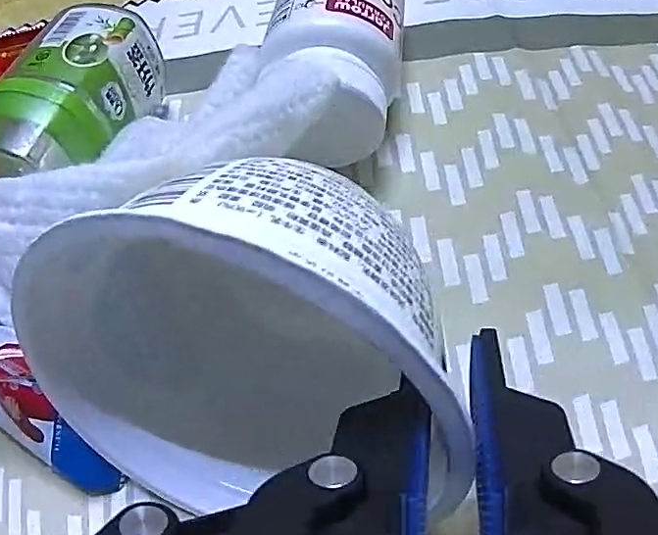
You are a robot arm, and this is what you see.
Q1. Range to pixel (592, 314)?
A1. The camera is 163 millimetres from pixel (592, 314).

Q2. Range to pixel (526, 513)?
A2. The camera is 71 millimetres from pixel (526, 513).

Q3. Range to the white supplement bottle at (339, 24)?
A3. The camera is 172 millimetres from the white supplement bottle at (339, 24).

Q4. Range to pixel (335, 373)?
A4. The camera is 136 millimetres from pixel (335, 373).

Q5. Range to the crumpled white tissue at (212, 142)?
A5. The camera is 145 millimetres from the crumpled white tissue at (212, 142).

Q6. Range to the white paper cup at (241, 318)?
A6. The camera is 139 millimetres from the white paper cup at (241, 318).

